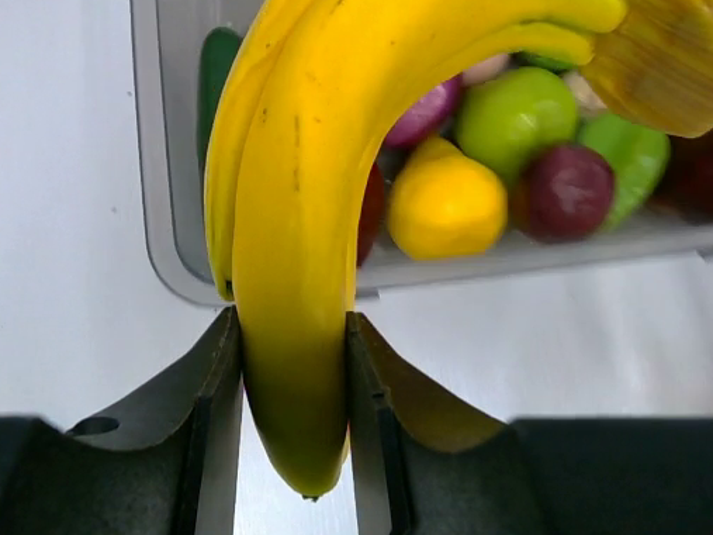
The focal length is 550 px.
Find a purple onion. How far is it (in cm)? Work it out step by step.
Pixel: (435, 107)
Endpoints: (395, 147), (460, 81)
Apparent size = √((460 - 395)² + (147 - 81)²) = 93 px
True size ≈ 6.0 cm
Distance = focal length · true size / apparent size = 550 · 6.0 / 93 = 35.5 cm
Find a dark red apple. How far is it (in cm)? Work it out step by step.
Pixel: (563, 196)
Endpoints: (563, 145), (563, 240)
Apparent size = 240 - 145 = 95 px
True size ≈ 5.4 cm
Distance = focal length · true size / apparent size = 550 · 5.4 / 95 = 31.3 cm
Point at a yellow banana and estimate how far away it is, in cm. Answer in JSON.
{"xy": [348, 73], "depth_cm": 12.8}
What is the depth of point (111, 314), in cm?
38.6
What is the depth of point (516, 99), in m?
0.344
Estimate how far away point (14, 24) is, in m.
0.433
